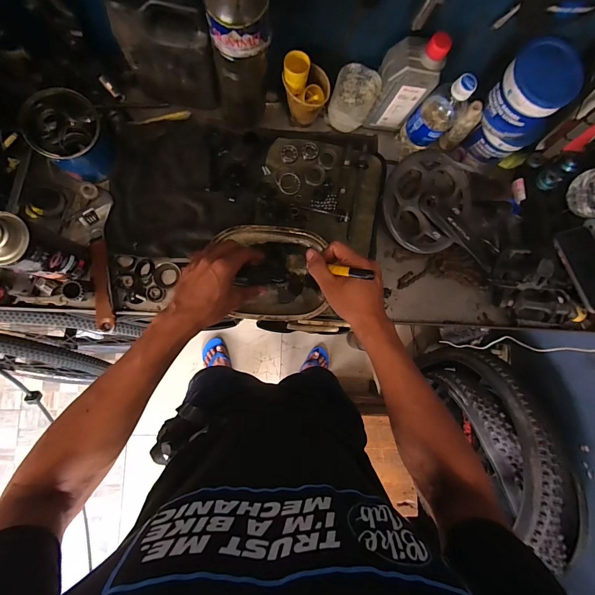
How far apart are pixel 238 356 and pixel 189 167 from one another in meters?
0.934

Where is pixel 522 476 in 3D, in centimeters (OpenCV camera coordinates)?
(63.2, 50.3, 91.7)

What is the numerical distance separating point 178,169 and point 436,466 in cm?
58.4

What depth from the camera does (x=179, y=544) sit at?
0.218 meters

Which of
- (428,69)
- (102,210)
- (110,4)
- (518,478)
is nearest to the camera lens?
(110,4)

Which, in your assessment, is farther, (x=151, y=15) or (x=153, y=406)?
(x=153, y=406)

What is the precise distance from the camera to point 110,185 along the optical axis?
54.4 centimetres

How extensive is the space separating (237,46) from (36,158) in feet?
1.183

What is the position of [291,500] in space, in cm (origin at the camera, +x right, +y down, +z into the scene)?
(-0.5, 16.5, 26.6)

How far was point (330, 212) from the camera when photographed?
0.588m

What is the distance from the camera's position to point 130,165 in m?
0.543

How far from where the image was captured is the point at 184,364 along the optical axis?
1.343m

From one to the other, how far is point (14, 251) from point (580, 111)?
84.1 cm

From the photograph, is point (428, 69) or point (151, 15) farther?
point (428, 69)

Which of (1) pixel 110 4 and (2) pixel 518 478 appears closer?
(1) pixel 110 4

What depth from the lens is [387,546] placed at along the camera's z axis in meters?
0.223

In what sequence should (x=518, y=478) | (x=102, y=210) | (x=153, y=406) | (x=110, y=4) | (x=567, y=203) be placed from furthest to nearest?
(x=153, y=406) → (x=518, y=478) → (x=567, y=203) → (x=102, y=210) → (x=110, y=4)

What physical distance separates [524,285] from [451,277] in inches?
4.66

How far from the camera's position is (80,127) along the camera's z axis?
1.546 feet

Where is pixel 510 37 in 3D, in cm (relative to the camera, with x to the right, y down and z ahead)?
(30.7, -37.5, 47.2)

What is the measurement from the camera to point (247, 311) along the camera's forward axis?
0.535 m

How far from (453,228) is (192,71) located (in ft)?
1.638

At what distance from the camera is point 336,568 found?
0.202 meters
